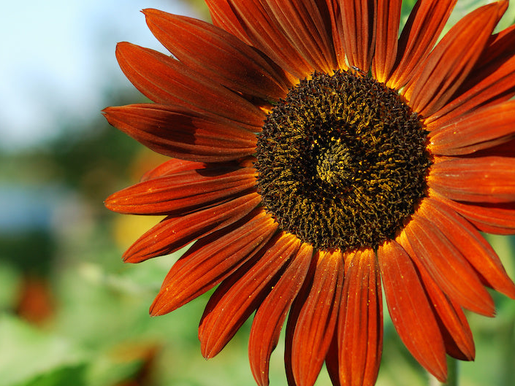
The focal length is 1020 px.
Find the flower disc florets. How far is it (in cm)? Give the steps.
Pixel: (341, 162)
Endpoints: (336, 248), (346, 71)
Apparent size = √((346 − 336)² + (248 − 71)²) = 177 px
Real size ≈ 5.2 cm
Distance from the camera = focal length × real size ÷ apparent size = 1020 × 5.2 ÷ 177 = 30.0 cm
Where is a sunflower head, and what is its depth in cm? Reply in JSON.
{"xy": [335, 154], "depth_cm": 30.0}
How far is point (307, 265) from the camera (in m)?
0.293
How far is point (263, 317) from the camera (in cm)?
27.4
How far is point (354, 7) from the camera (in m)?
0.277
